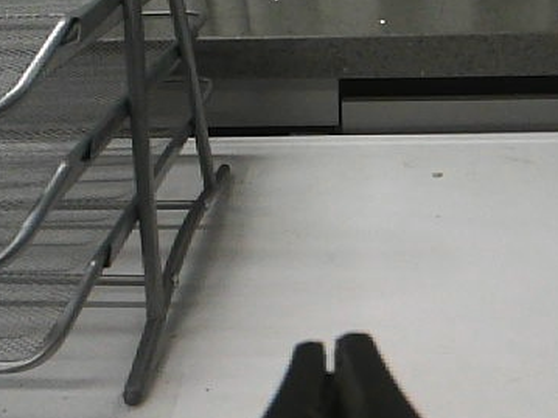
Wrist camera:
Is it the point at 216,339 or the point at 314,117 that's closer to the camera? the point at 216,339
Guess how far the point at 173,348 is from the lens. 43.9 centimetres
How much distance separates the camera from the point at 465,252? 51.1 centimetres
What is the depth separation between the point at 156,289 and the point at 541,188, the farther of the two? 14.9 centimetres
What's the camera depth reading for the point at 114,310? 47.6 centimetres
